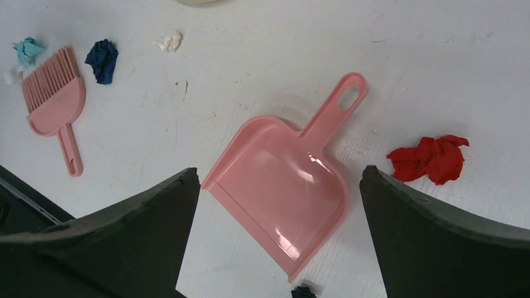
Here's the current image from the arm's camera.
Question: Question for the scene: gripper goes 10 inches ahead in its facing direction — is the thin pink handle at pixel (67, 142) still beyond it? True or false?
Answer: false

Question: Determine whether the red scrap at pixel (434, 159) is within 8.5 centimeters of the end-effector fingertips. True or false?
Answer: false

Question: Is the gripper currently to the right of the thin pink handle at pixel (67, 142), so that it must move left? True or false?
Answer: true

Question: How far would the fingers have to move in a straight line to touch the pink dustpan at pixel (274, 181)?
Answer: Something like 16.6 centimeters.

